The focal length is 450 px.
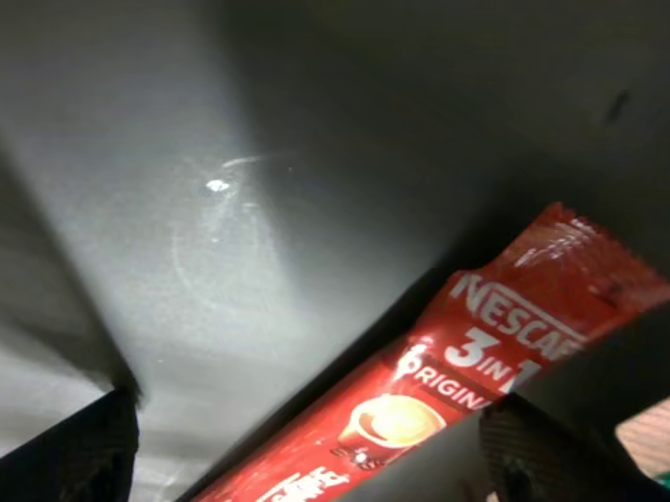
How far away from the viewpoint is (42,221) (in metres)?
0.061

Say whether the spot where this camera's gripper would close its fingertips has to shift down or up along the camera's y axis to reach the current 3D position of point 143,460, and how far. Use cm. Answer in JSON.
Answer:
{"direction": "down", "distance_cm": 2.0}

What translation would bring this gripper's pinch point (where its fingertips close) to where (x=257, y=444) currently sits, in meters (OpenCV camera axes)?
(-0.013, 0.015, 0.018)

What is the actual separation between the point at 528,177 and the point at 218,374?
0.220ft

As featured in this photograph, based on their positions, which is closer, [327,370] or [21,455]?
[21,455]

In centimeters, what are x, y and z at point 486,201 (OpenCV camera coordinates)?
(2.3, -0.7, 7.0)

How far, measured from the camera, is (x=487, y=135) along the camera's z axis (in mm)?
62

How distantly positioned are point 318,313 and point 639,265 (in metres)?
0.053

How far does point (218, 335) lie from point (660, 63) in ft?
0.254

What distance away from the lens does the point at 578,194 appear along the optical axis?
7.1cm

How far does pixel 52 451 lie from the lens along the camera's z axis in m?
0.064

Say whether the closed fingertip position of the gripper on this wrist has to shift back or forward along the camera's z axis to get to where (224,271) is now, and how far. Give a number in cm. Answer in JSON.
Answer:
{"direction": "back", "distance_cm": 2.3}

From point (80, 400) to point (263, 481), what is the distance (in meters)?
0.048

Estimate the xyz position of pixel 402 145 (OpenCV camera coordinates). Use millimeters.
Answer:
(9, -14, 61)

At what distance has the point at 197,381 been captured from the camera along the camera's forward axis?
3.61 inches

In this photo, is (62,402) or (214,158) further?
(62,402)

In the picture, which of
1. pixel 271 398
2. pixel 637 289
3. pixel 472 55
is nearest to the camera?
pixel 472 55

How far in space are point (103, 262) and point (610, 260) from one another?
0.079 meters

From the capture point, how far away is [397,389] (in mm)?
88

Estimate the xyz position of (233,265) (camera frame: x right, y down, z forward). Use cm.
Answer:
(-1.6, 0.2, 7.2)

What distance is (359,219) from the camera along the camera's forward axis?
0.226ft

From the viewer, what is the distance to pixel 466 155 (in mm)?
64

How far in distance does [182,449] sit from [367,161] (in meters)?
0.089

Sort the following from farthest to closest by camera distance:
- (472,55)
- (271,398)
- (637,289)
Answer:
(271,398) → (637,289) → (472,55)

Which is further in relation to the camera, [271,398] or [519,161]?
[271,398]

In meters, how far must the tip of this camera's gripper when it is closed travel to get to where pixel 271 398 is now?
0.008

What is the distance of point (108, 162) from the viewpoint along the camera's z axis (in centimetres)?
5.7
